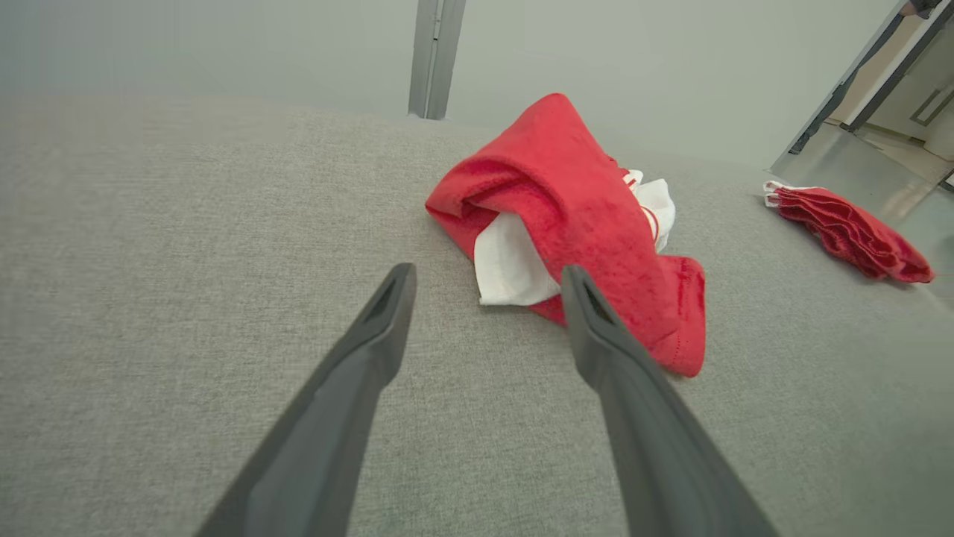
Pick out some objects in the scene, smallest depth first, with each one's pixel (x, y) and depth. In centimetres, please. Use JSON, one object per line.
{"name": "folded red cloth", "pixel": [573, 201], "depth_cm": 18.7}
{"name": "red and white cloth", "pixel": [510, 270], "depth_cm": 22.2}
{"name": "folded red cloth", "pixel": [846, 230], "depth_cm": 37.7}

